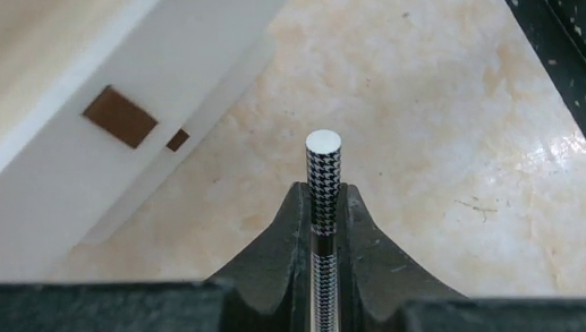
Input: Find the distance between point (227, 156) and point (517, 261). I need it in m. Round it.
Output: 0.26m
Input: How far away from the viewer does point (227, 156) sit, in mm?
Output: 466mm
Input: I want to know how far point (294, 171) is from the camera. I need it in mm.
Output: 436mm
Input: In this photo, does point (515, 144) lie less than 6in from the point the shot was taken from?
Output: no
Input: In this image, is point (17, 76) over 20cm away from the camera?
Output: yes
